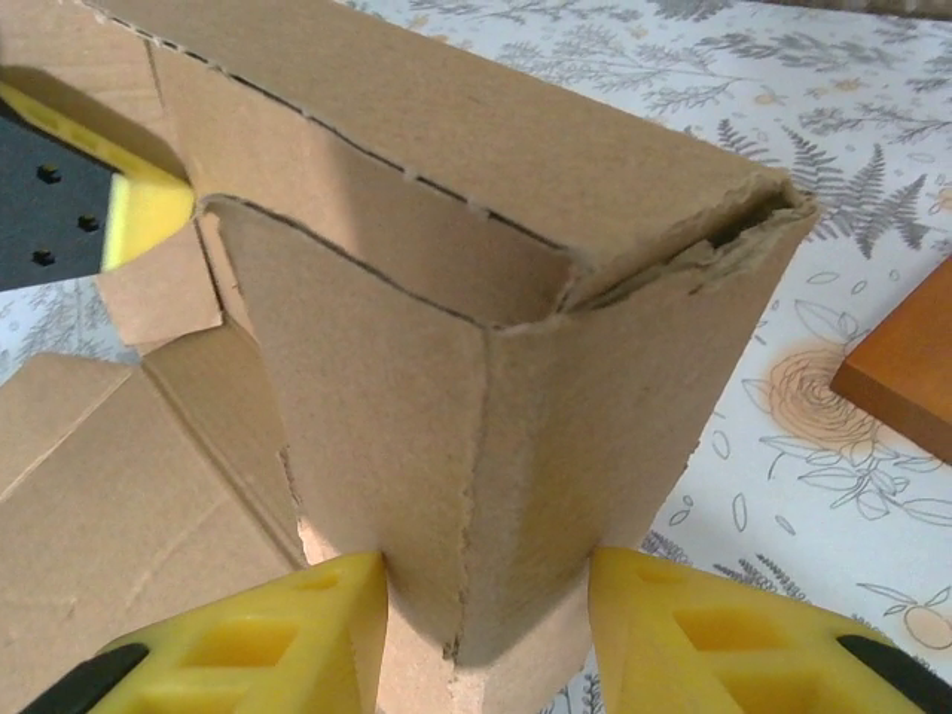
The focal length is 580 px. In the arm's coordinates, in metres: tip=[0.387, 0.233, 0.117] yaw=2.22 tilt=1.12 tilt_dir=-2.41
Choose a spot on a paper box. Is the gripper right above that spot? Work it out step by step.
Paper box: pixel (448, 374)
Going straight down, the gripper lands at: (487, 577)
Error right in the picture ≈ 0.004 m
Error up in the picture ≈ 0.004 m
Picture right, in the arm's axes = (cos(yaw), sin(yaw)) = (cos(2.22), sin(2.22)) = (-0.605, 0.797)
Picture up, in the arm's axes = (-sin(yaw), cos(yaw)) = (-0.797, -0.605)
Move = error right × picture right + error up × picture up = 0.004 × (-0.605, 0.797) + 0.004 × (-0.797, -0.605) = (-0.006, 0.001) m
New position = tip + move = (0.387, 0.233) + (-0.006, 0.001) = (0.381, 0.234) m
Length of the move = √((-0.006)² + 0.001²) = 0.006 m
Lined up (within 0.02 m)? 0.006 < 0.02, so yes
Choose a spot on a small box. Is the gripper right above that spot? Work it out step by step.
Small box: pixel (908, 374)
Going straight down, the gripper lands at: (487, 577)
Error right in the picture ≈ 0.127 m
Error up in the picture ≈ 0.080 m
Picture right, in the arm's axes = (cos(yaw), sin(yaw)) = (cos(2.22), sin(2.22)) = (-0.605, 0.797)
Picture up, in the arm's axes = (-sin(yaw), cos(yaw)) = (-0.797, -0.605)
Move = error right × picture right + error up × picture up = 0.127 × (-0.605, 0.797) + 0.080 × (-0.797, -0.605) = (-0.141, 0.053) m
New position = tip + move = (0.387, 0.233) + (-0.141, 0.053) = (0.246, 0.286) m
Length of the move = √((-0.141)² + 0.053²) = 0.151 m
Lined up (within 0.02 m)? 0.151 ≥ 0.02, so no
